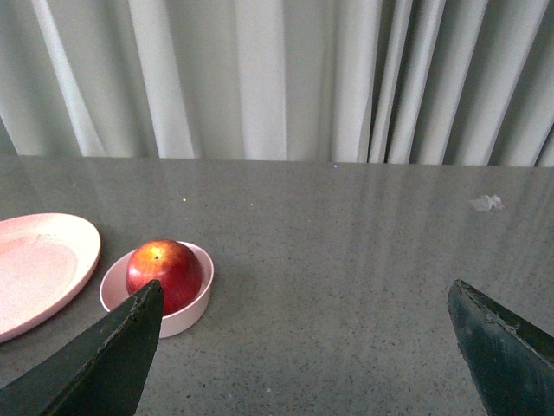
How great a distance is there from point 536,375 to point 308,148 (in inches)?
26.23

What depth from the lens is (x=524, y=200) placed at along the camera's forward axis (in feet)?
1.932

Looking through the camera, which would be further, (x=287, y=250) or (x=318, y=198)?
(x=318, y=198)

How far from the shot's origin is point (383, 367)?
332mm

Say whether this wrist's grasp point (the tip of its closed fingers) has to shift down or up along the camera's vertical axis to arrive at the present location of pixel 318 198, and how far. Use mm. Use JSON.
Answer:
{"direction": "up", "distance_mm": 45}

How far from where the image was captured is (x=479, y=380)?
0.284ft

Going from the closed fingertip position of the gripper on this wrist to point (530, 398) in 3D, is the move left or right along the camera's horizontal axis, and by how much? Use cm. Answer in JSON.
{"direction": "right", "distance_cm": 4.5}

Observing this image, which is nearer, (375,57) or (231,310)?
(231,310)

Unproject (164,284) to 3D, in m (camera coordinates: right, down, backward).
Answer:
(-0.111, 0.071, -0.339)

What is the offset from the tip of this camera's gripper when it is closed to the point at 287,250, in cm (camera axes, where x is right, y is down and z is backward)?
(0.7, 3.0, -37.9)

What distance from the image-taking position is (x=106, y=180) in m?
0.658

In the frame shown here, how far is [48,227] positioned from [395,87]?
614 mm

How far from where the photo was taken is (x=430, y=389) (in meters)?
0.313

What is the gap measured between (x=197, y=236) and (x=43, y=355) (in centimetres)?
23.0

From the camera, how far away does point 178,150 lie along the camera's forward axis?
2.378 feet

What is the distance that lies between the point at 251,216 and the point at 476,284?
1.066 feet

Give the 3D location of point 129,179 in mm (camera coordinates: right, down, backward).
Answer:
(-284, -62, -661)

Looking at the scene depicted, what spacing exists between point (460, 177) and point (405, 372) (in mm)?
468

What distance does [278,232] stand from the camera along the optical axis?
0.514 meters

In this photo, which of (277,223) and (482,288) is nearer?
(482,288)

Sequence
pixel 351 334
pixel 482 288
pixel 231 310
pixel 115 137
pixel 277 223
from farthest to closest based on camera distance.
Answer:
pixel 115 137, pixel 277 223, pixel 482 288, pixel 231 310, pixel 351 334

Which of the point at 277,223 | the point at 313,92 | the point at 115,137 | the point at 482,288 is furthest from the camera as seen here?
the point at 115,137

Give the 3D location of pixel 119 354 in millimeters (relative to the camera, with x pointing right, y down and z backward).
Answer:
(-35, 32, -76)

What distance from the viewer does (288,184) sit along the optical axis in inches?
25.26

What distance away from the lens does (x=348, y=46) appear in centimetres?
59.5

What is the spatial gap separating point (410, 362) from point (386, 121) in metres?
0.460

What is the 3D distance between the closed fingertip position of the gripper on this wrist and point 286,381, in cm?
25.8
